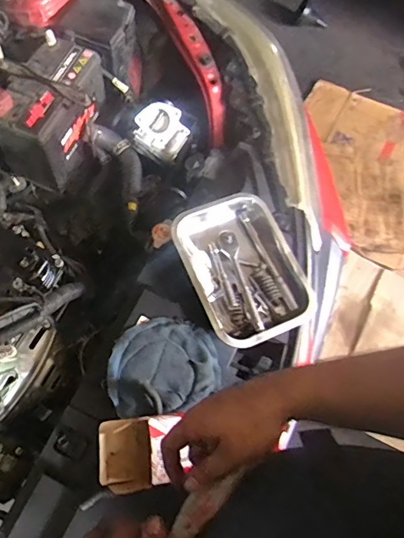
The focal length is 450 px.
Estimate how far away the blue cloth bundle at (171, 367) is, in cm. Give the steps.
Opposite edges: (106, 367), (222, 368)
Real span: about 18.7 cm
Span in pixels = sqrt((222 - 106)^2 + (368 - 367)^2) = 116 px
Distance = focal length * real span / span in pixels = 450 * 18.7 / 116 = 72.5 cm
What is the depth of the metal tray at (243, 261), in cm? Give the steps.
Opposite edges: (211, 201), (275, 336)
Real span: about 26.0 cm
Span in pixels = sqrt((275 - 211)^2 + (336 - 201)^2) = 149 px
Distance = focal length * real span / span in pixels = 450 * 26.0 / 149 = 78.5 cm
